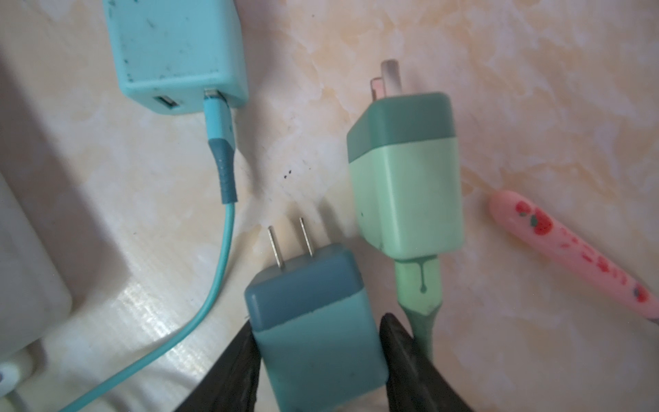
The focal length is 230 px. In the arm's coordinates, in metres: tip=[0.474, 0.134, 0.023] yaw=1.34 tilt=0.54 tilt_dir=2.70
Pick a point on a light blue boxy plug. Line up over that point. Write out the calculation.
Light blue boxy plug: at (178, 53)
Where the gripper would land: (322, 329)
Gap right in the picture ≈ -0.051 m
Gap up in the picture ≈ 0.094 m
Picture right, in the arm's axes = (cos(yaw), sin(yaw)) = (cos(1.34), sin(1.34)) = (0.229, 0.973)
Picture up, in the arm's axes = (-sin(yaw), cos(yaw)) = (-0.973, 0.229)
Move = gap right × picture right + gap up × picture up = -0.051 × (0.229, 0.973) + 0.094 × (-0.973, 0.229) = (-0.103, -0.028) m
Target = tip + move = (0.474, 0.134) + (-0.103, -0.028) = (0.371, 0.106) m
Length of the move = √((-0.103)² + (-0.028)²) = 0.107 m
Lined up before the move (within 0.02 m)? 0.107 ≥ 0.02, so no
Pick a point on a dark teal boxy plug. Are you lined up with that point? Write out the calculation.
Dark teal boxy plug: at (313, 321)
Where the gripper would land: (322, 329)
Gap right in the picture ≈ -0.005 m
Gap up in the picture ≈ 0.010 m
Picture right, in the arm's axes = (cos(yaw), sin(yaw)) = (cos(1.34), sin(1.34)) = (0.229, 0.973)
Picture up, in the arm's axes = (-sin(yaw), cos(yaw)) = (-0.973, 0.229)
Move = gap right × picture right + gap up × picture up = -0.005 × (0.229, 0.973) + 0.010 × (-0.973, 0.229) = (-0.011, -0.003) m
Target = tip + move = (0.474, 0.134) + (-0.011, -0.003) = (0.463, 0.131) m
Length of the move = √((-0.011)² + (-0.003)²) = 0.011 m
Lined up (within 0.02 m)? 0.011 < 0.02, so yes
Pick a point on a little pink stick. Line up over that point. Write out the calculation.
Little pink stick: at (570, 250)
Where the gripper would land: (322, 329)
Gap right in the picture ≈ 0.109 m
Gap up in the picture ≈ 0.030 m
Picture right, in the arm's axes = (cos(yaw), sin(yaw)) = (cos(1.34), sin(1.34)) = (0.229, 0.973)
Picture up, in the arm's axes = (-sin(yaw), cos(yaw)) = (-0.973, 0.229)
Move = gap right × picture right + gap up × picture up = 0.109 × (0.229, 0.973) + 0.030 × (-0.973, 0.229) = (-0.004, 0.113) m
Target = tip + move = (0.474, 0.134) + (-0.004, 0.113) = (0.470, 0.247) m
Length of the move = √((-0.004)² + 0.113²) = 0.113 m
Lined up before the move (within 0.02 m)? 0.113 ≥ 0.02, so no
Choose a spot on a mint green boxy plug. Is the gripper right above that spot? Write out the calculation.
Mint green boxy plug: at (406, 192)
Where the gripper would land: (322, 329)
Gap right in the picture ≈ 0.021 m
Gap up in the picture ≈ 0.050 m
Picture right, in the arm's axes = (cos(yaw), sin(yaw)) = (cos(1.34), sin(1.34)) = (0.229, 0.973)
Picture up, in the arm's axes = (-sin(yaw), cos(yaw)) = (-0.973, 0.229)
Move = gap right × picture right + gap up × picture up = 0.021 × (0.229, 0.973) + 0.050 × (-0.973, 0.229) = (-0.044, 0.032) m
Target = tip + move = (0.474, 0.134) + (-0.044, 0.032) = (0.430, 0.166) m
Length of the move = √((-0.044)² + 0.032²) = 0.054 m
Lined up (within 0.02 m)? 0.054 ≥ 0.02, so no
